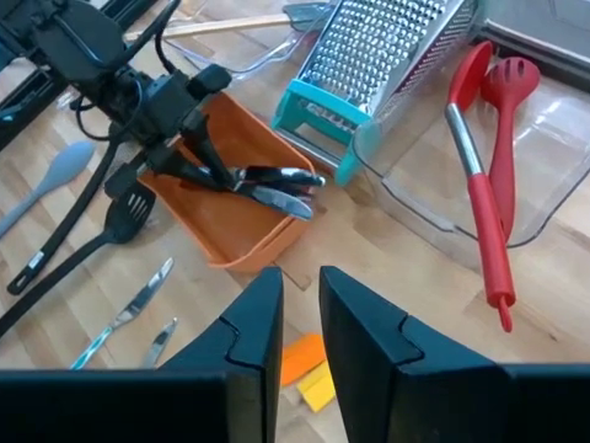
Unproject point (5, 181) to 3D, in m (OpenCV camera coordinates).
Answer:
(-0.474, -0.065, 0.621)

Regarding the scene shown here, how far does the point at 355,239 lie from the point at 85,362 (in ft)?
1.148

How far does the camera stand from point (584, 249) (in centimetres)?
38.4

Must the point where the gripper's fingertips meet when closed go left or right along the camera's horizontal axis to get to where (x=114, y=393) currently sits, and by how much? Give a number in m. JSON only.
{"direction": "left", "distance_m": 0.019}

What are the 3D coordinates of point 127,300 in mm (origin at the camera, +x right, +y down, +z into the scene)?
(-208, 98, 482)

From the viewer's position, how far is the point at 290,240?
1.419 feet

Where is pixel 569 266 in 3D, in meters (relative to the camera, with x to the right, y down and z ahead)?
(0.253, 0.041, 0.382)

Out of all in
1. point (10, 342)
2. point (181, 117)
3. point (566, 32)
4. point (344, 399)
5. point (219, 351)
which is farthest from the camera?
point (10, 342)

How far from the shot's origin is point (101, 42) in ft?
1.058

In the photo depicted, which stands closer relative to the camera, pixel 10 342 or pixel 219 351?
pixel 219 351

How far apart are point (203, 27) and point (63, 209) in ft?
1.147

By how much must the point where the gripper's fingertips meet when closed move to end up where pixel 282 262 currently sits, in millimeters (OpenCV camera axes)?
(-19, 28, 343)

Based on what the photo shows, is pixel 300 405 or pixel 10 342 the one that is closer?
pixel 300 405

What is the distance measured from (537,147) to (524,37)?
12.8 cm

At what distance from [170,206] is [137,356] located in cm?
17.8

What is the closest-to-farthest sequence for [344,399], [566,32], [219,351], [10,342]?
[219,351], [344,399], [566,32], [10,342]

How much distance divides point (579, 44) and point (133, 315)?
57.1 centimetres

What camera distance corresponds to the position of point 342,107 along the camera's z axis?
0.409 meters

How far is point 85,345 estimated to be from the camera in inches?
18.59

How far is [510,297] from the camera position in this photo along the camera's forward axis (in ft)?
0.827

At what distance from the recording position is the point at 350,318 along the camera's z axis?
0.080 metres

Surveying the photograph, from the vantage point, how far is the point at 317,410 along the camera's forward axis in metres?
0.379

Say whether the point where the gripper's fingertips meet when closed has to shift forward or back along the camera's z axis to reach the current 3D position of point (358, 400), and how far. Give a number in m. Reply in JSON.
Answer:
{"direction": "back", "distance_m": 0.031}

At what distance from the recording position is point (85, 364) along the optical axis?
463mm

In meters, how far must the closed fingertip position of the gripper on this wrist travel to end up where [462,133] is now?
0.306

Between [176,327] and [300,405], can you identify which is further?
[176,327]

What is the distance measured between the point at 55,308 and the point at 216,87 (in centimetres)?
35.3
